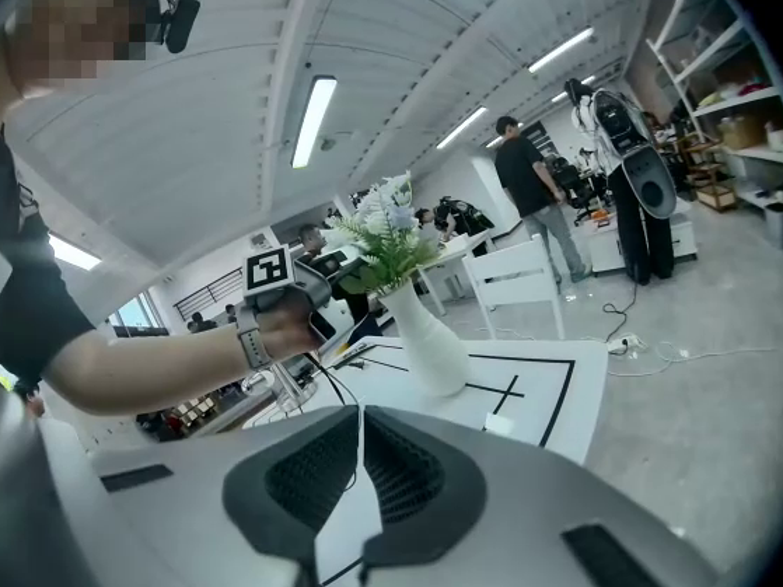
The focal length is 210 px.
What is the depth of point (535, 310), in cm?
164.9
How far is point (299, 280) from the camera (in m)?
0.235
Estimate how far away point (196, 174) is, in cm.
169.1
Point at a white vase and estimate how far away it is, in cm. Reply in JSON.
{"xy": [437, 355], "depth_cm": 30.6}
